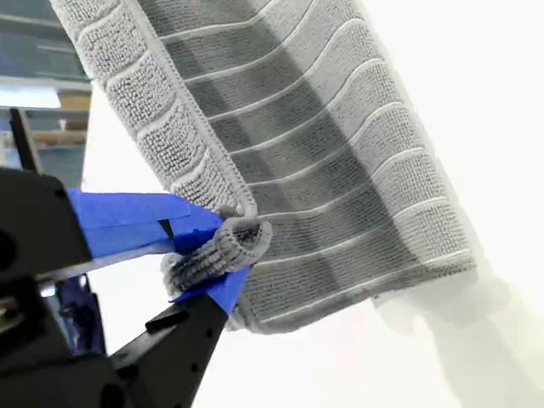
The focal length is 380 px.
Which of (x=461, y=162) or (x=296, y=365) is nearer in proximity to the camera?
(x=461, y=162)

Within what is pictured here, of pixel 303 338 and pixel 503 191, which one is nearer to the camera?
pixel 503 191

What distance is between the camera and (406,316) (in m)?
0.22

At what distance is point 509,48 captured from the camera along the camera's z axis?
0.543 feet

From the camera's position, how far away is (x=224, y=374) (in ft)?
1.25

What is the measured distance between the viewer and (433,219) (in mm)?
181

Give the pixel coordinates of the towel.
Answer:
[323, 170]

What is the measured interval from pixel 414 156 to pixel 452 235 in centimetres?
4.1

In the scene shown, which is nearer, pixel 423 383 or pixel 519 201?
pixel 519 201

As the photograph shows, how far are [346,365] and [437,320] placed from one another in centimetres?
7.6

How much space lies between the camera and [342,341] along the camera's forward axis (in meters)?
0.26

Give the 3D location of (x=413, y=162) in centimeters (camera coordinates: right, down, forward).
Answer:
(6.7, -2.0, 18.7)

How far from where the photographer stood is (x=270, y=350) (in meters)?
0.32

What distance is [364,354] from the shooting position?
0.24 m

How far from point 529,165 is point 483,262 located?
0.164 feet

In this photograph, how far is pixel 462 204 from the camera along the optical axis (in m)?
0.19

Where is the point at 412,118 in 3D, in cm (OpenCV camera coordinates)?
(7.0, -4.3, 19.6)

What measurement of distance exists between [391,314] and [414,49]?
0.15 meters
